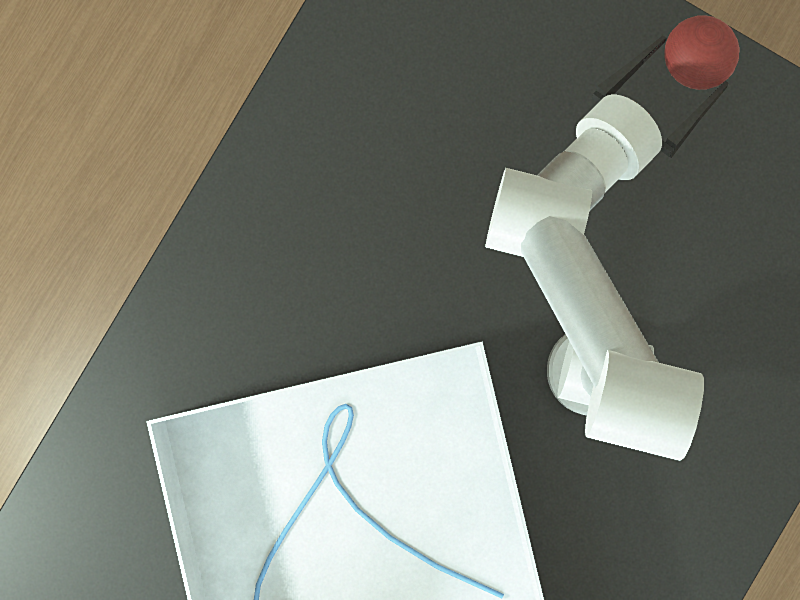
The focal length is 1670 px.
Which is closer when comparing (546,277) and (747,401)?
(546,277)

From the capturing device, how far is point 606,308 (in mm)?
1593

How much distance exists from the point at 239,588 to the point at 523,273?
52.1 cm

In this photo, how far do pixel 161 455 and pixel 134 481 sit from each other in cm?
11.1

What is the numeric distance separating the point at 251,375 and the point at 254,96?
1.133ft

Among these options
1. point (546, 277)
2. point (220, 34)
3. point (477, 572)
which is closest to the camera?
point (546, 277)

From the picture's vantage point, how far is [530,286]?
2057 mm

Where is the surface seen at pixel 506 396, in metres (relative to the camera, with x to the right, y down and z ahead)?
(0.131, 0.119, 2.053)

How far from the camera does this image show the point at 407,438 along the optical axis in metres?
2.048

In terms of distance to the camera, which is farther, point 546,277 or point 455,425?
point 455,425

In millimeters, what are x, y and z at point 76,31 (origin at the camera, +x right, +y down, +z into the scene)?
(-578, -480, 2978)

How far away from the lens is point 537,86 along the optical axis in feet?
6.776

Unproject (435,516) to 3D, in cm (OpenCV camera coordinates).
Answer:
(4.4, 26.6, 204.5)

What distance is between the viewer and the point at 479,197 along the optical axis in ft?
6.761

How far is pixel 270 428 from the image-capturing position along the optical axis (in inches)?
80.64

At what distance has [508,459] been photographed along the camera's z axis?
6.333 ft

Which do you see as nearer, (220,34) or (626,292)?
(626,292)

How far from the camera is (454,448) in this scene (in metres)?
2.047

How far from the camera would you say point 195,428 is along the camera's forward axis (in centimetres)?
204.8

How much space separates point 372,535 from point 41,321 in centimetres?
112.6

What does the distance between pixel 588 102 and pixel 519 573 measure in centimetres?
58.7

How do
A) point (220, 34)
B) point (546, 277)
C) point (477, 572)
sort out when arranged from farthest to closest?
point (220, 34) → point (477, 572) → point (546, 277)

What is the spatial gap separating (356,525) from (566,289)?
557mm
